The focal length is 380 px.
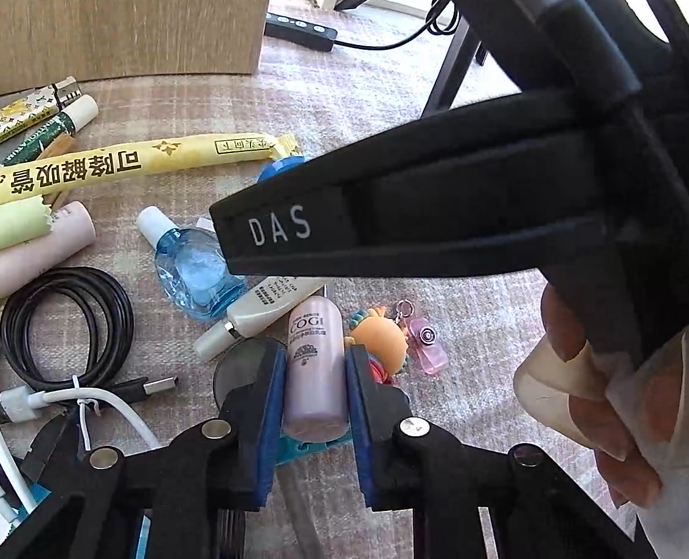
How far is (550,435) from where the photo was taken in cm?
18.0

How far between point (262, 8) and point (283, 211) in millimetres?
178

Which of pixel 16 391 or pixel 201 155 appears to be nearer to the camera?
pixel 16 391

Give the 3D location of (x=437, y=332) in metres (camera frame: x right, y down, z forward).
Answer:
(0.046, 0.026, 0.180)

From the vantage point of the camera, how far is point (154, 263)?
14.5cm

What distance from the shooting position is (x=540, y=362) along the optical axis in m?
0.09

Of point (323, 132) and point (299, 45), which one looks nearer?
point (323, 132)

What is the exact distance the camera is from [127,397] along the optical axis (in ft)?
0.37

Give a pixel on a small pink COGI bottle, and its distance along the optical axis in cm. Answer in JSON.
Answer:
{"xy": [314, 368], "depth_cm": 11.5}

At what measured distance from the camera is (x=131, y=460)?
0.217 feet

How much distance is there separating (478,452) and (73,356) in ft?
0.48

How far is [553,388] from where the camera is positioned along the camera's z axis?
85mm

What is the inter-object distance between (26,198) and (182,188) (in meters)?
0.08

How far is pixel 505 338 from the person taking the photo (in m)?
0.19

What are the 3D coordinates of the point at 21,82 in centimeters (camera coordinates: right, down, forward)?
(-19.6, -11.9, 13.9)

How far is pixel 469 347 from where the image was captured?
182 millimetres

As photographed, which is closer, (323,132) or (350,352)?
(350,352)

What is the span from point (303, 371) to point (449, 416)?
8.7 centimetres

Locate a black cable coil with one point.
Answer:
(70, 325)
